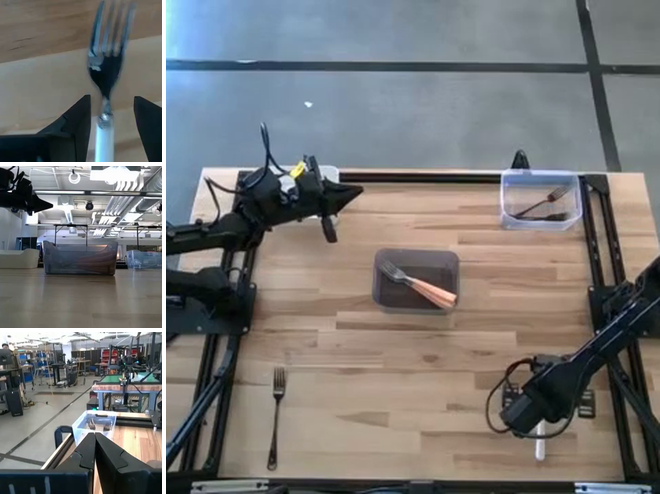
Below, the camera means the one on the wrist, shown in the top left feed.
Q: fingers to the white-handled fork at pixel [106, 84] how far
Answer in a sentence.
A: Measured from the fingertips, the white-handled fork at pixel [106, 84] is 1.5 centimetres away.
